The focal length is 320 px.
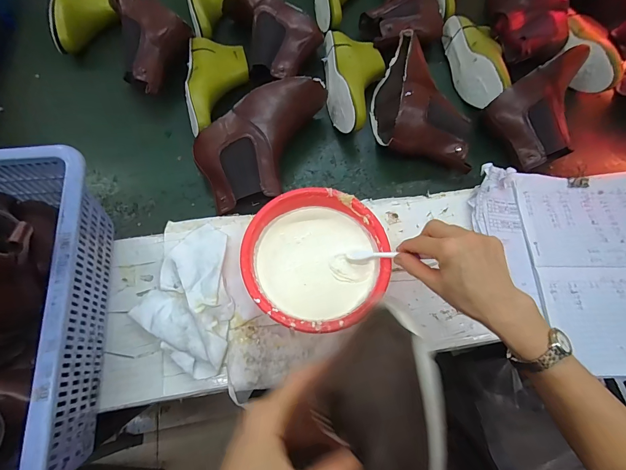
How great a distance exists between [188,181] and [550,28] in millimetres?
810

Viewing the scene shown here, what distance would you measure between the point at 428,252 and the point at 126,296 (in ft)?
1.36

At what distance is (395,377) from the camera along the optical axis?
28.0 cm

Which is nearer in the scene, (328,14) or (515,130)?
(515,130)

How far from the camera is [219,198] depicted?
52.3 cm

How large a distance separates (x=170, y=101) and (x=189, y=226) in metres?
0.32

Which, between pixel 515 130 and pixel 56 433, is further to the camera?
pixel 515 130

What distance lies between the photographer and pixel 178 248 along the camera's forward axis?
47.7 cm

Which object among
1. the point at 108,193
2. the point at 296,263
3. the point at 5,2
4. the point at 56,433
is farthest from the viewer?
the point at 5,2

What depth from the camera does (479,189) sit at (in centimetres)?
52.3

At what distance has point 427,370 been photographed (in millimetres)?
279

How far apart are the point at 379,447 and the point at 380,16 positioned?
77.4 centimetres

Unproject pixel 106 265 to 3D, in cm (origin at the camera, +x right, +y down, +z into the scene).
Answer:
(-28.2, 4.2, 43.4)

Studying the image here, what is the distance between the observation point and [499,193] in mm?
531

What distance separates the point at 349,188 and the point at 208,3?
51.4cm

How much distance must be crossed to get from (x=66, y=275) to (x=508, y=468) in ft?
2.73

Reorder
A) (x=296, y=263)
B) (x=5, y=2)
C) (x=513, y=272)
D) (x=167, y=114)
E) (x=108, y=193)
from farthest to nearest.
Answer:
(x=5, y=2) > (x=167, y=114) > (x=108, y=193) > (x=513, y=272) > (x=296, y=263)

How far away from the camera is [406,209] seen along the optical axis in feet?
1.72

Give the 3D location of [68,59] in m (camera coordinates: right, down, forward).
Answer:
(-0.538, -0.385, 0.700)

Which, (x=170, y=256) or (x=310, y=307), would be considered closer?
(x=310, y=307)

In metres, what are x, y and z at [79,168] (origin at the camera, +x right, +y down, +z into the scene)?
(-0.260, -0.075, 0.355)

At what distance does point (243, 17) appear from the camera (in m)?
0.70

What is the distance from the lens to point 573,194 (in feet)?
1.77
